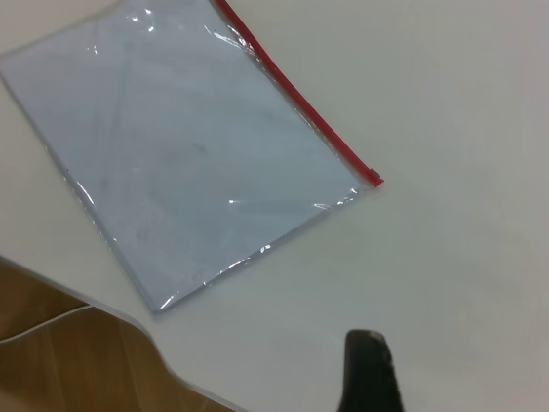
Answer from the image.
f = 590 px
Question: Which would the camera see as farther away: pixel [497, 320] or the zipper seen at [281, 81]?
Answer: zipper seen at [281, 81]

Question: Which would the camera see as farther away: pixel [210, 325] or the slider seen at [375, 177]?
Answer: slider seen at [375, 177]

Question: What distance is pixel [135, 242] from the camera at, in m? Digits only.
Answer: 0.500

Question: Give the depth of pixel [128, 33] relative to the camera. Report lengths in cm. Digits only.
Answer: 61.0

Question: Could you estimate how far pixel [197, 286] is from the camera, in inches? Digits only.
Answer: 19.1

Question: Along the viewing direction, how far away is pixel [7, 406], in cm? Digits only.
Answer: 122.0

